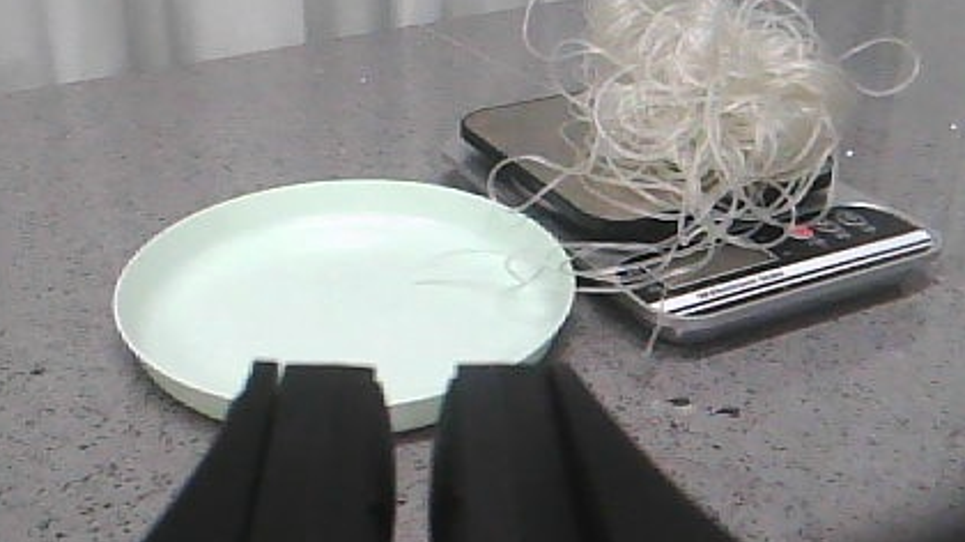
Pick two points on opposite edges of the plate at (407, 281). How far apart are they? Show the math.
Real span ≈ 18.3 cm
Edge pixels: (116, 287), (566, 315)
Span in pixels = √((566 - 116)² + (315 - 287)²) = 451 px
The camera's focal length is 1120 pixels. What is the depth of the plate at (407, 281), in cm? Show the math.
Distance from the camera = focal length × real span / span in pixels = 1120 × 18.3 / 451 = 45.4 cm
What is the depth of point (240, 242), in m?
0.515
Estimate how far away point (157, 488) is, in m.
0.372
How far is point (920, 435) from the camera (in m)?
0.390
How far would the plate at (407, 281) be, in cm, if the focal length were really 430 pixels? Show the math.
Distance from the camera = focal length × real span / span in pixels = 430 × 18.3 / 451 = 17.4 cm
